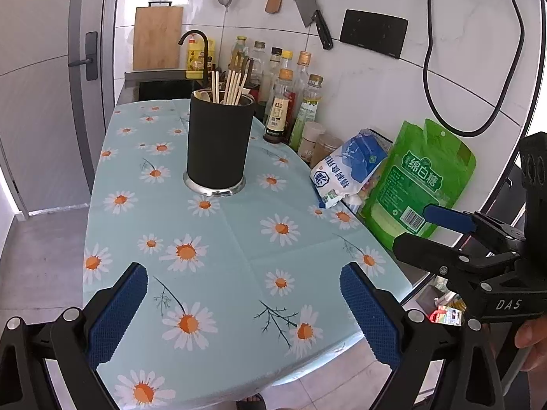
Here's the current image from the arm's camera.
Question: Give the 3D distance separating the black cylindrical utensil holder at (219,130) and the green bag at (429,167). Roughly is fine. Tell me briefly.
Answer: It comes to 344 millimetres.

Question: How much jaw opening does the black cylindrical utensil holder at (219,130) require? Roughly is fine. Tell me briefly.
Answer: About 101 millimetres across.

Question: Find the distance between the black cylindrical utensil holder at (219,130) and the camera. Roughly is fine. Tell me briefly.
Answer: Estimated at 354 millimetres.

Question: What's the depth to the green bag at (429,167)? Roughly is fine. Tell me briefly.
Answer: Close to 304 millimetres.

